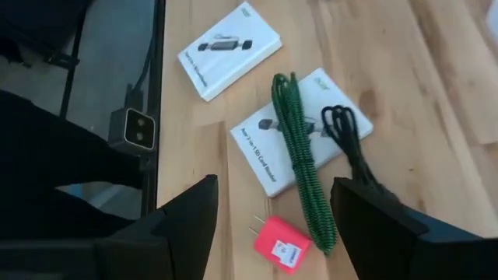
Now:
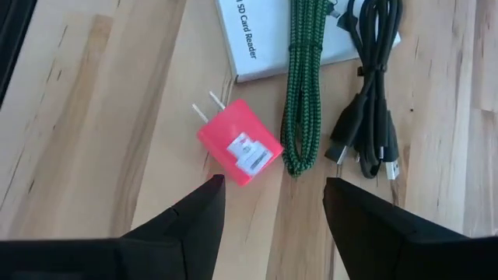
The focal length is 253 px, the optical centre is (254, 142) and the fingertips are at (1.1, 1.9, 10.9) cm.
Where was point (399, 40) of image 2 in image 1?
[371, 126]
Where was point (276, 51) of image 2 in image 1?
[287, 172]
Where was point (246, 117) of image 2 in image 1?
[277, 228]
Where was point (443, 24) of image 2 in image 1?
[410, 91]
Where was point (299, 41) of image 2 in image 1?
[296, 162]
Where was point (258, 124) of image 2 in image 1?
[287, 230]
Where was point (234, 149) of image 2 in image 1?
[277, 252]
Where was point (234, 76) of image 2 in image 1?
[268, 196]
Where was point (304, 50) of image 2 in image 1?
[302, 167]
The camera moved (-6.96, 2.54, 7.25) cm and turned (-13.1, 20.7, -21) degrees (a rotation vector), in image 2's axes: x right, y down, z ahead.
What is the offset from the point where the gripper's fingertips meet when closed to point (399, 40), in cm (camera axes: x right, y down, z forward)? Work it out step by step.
In image 1: (371, 126)
Lens distortion: small
With the camera's turn undone = (371, 126) rotated by (13.1, -20.7, 21) degrees = (283, 96)
Disparity in x = 283 - 399 = -116 px
Pixels from centre = 283 - 254 = 29 px
Depth = (focal length × move right - pixels from centre × move ahead) / disparity = (253 × (-6.96) - 29 × 7.25) / (-116) = (-1760.88 - 210.25) / (-116) = -1971.13 / (-116) = 17.0 cm
Right of the camera ≈ 9.9 cm
Down from the camera ≈ -6.9 cm
From the fingertips = (right, down, depth) - fingertips = (9.9, -6.9, 17.0) - (1.1, 1.9, 10.9) = (8.8, -8.8, 6.1) cm
Between the fingers? no
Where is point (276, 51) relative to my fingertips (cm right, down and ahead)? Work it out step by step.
In image 1: (287, 172)
Lens distortion: small
With the camera's turn undone = (287, 172) rotated by (13.1, -20.7, 21) degrees = (194, 108)
Disparity in x = 194 - 276 = -82 px
Pixels from centre = 194 - 254 = -60 px
Depth = (focal length × move right - pixels from centre × move ahead) / disparity = (253 × (-6.96) - (-60) × 7.25) / (-82) = (-1760.88 - (-435)) / (-82) = -1325.88 / (-82) = 16.2 cm
Right of the camera = (x - centre x) × depth / focal length = (276 - 254) × 16.2 / 253 = 1.4 cm
Down from the camera = (y - centre y) × depth / focal length = (51 - 142) × 16.2 / 253 = -5.8 cm
From the fingertips = (right, down, depth) - fingertips = (1.4, -5.8, 16.2) - (1.1, 1.9, 10.9) = (0.3, -7.7, 5.3) cm
Between the fingers? no
